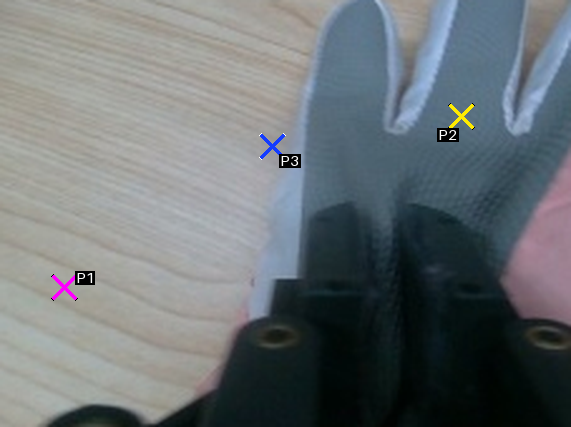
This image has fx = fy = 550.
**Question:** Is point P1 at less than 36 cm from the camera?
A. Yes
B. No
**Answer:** A

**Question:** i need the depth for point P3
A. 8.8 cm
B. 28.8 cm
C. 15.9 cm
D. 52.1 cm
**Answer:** C

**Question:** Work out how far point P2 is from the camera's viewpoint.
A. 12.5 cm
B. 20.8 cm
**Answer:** A

